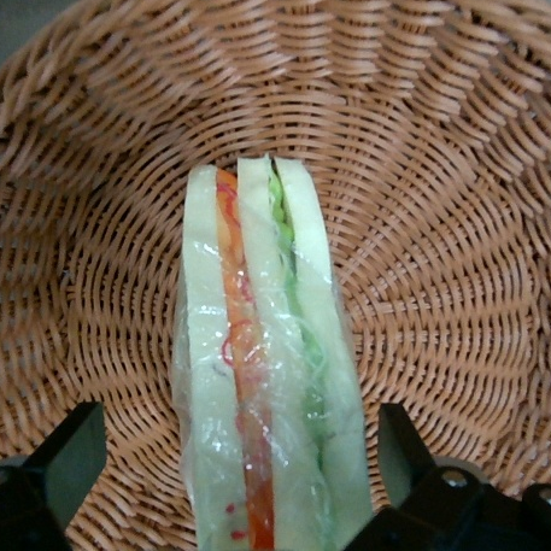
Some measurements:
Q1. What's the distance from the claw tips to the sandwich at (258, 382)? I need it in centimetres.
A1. 4 cm

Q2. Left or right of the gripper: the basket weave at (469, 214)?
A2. right

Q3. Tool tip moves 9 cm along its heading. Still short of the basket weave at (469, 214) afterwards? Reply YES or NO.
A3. NO

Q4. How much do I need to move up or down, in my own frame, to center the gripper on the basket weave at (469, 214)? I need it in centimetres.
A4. up: 7 cm

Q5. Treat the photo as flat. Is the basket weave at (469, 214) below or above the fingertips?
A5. above

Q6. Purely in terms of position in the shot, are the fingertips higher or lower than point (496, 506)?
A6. higher

